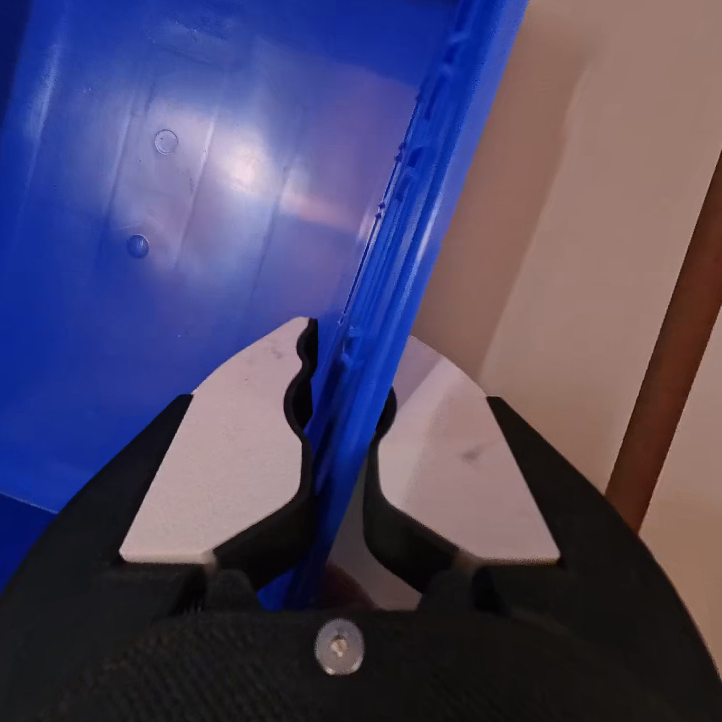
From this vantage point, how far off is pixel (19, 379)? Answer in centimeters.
18.7 centimeters
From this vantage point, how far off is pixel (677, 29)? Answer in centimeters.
16.5 centimeters
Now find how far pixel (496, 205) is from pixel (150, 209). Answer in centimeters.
14.5 centimeters
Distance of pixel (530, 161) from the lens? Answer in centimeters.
17.3 centimeters
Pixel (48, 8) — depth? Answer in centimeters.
16.2 centimeters
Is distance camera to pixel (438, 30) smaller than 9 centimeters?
No
